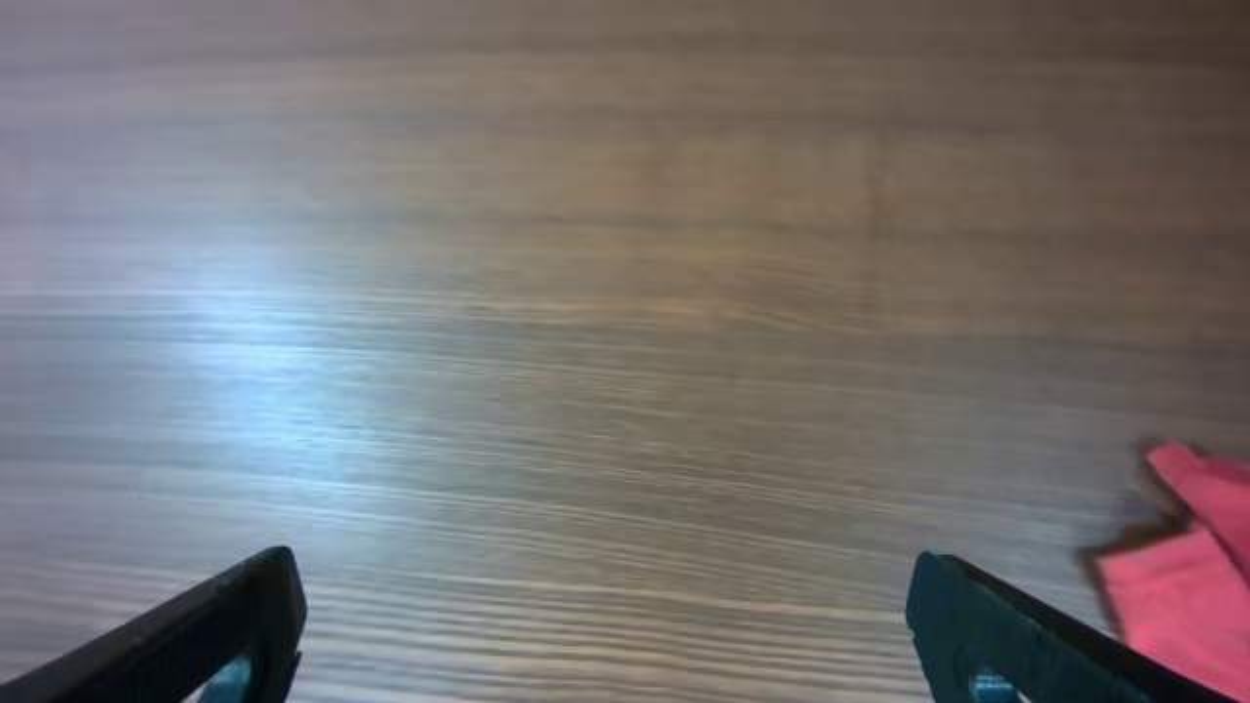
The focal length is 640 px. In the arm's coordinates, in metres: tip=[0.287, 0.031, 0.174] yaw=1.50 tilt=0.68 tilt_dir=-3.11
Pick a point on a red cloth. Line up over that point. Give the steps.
Red cloth: at (1178, 588)
Going straight down, the gripper lands at: (655, 536)
Error right in the picture ≈ 0.205 m
Error up in the picture ≈ -0.019 m
Picture right, in the arm's axes = (cos(yaw), sin(yaw)) = (cos(1.50), sin(1.50)) = (0.071, 0.997)
Picture up, in the arm's axes = (-sin(yaw), cos(yaw)) = (-0.997, 0.071)
Move = error right × picture right + error up × picture up = 0.205 × (0.071, 0.997) + (-0.019) × (-0.997, 0.071) = (0.033, 0.203) m
Goal = tip + move = (0.287, 0.031) + (0.033, 0.203) = (0.320, 0.234) m
Distance to move = √(0.033² + 0.203²) = 0.206 m
Lined up before the move (within 0.02 m)? 0.206 ≥ 0.02, so no
